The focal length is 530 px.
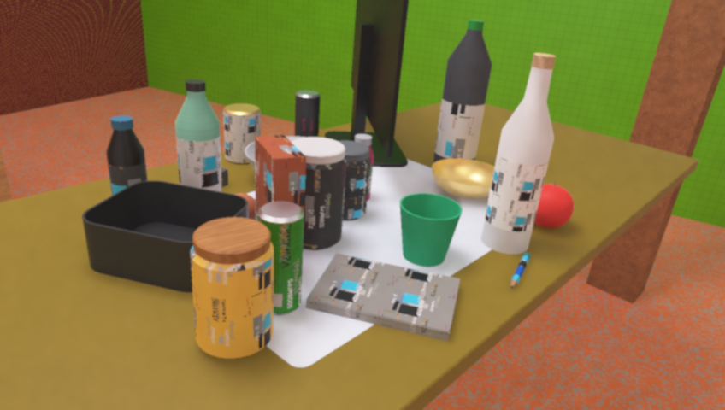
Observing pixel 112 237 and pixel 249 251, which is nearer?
pixel 249 251

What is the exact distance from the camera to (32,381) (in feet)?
1.734

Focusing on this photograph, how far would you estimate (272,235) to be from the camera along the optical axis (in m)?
0.602

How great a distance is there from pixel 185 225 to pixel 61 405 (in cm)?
36.2

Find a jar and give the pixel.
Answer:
(232, 286)

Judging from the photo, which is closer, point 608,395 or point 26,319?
point 26,319

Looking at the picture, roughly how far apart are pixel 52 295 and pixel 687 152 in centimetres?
202.5

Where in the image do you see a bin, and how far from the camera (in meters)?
(157, 219), 0.835 meters

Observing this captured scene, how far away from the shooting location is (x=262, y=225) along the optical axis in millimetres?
576

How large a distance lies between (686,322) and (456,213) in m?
1.788

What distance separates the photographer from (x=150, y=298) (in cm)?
66.5

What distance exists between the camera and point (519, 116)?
77.1 centimetres

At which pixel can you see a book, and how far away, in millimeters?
[386,295], 686 millimeters

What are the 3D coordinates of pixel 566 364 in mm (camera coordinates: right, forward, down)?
(695, 1816, 543)

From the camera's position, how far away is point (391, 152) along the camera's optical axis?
37.19 inches

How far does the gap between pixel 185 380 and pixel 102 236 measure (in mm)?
244

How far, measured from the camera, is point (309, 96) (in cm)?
111.7

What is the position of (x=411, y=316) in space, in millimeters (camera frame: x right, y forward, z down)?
(60, 650, 136)

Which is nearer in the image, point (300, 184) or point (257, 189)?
point (300, 184)

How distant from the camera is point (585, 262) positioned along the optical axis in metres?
0.871

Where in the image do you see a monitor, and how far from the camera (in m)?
[377,77], 1.055 m
